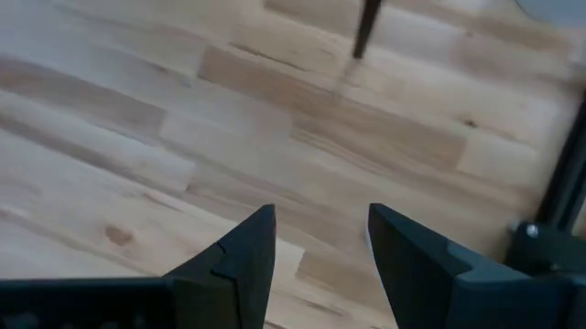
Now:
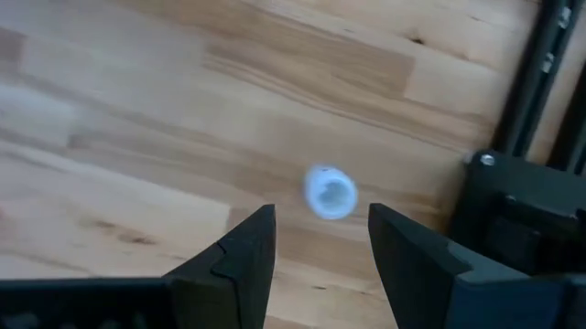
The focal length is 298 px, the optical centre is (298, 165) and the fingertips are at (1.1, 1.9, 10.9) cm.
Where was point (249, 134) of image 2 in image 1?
[324, 193]
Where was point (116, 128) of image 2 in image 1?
[223, 181]
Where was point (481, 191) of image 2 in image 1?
[525, 258]
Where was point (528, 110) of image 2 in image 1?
[574, 185]
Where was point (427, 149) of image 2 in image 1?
[477, 216]
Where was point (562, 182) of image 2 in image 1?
out of view
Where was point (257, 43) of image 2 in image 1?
[335, 121]
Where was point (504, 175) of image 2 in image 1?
[548, 246]
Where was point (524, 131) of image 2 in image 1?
[569, 205]
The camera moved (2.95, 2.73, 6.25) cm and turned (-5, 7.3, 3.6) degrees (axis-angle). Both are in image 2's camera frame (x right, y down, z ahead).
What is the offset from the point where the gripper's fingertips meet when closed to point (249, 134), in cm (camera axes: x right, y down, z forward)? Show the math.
In image 1: (324, 193)
Lens distortion: small
Without the rotation = (324, 193) rotated by (5, -7.3, -3.6) degrees = (287, 166)
Parallax in x = 287 - 249 = 38 px
Pixels from centre = 287 - 298 = -11 px
Depth = (focal length * move right - pixels from centre * move ahead) / parallax = (298 * 2.95 - (-11) * 6.25) / 38 = (879.1 - (-68.75)) / 38 = 947.85 / 38 = 24.9 cm
Right of the camera = (x - centre x) * depth / focal length = (249 - 298) * 24.9 / 298 = -4.1 cm
Down from the camera = (y - centre y) * depth / focal length = (134 - 165) * 24.9 / 298 = -2.6 cm
From the fingertips = (right, down, depth) - fingertips = (-4.1, -2.6, 24.9) - (1.1, 1.9, 10.9) = (-5.2, -4.5, 14.0) cm
Is that point where the fingertips would close? no
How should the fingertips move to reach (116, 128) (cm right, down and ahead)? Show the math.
In image 1: (223, 181)
Lens distortion: small
Without the rotation = (223, 181) rotated by (5, -7.3, -3.6) degrees = (182, 161)
Parallax in x = 182 - 116 = 66 px
Pixels from centre = 182 - 298 = -116 px
Depth = (focal length * move right - pixels from centre * move ahead) / parallax = (298 * 2.95 - (-116) * 6.25) / 66 = (879.1 - (-725)) / 66 = 1604.1 / 66 = 24.3 cm
Right of the camera = (x - centre x) * depth / focal length = (116 - 298) * 24.3 / 298 = -14.8 cm
Down from the camera = (y - centre y) * depth / focal length = (128 - 165) * 24.3 / 298 = -3.0 cm
From the fingertips = (right, down, depth) - fingertips = (-14.8, -3.0, 24.3) - (1.1, 1.9, 10.9) = (-15.9, -4.9, 13.4) cm
Is that point where the fingertips would close? no
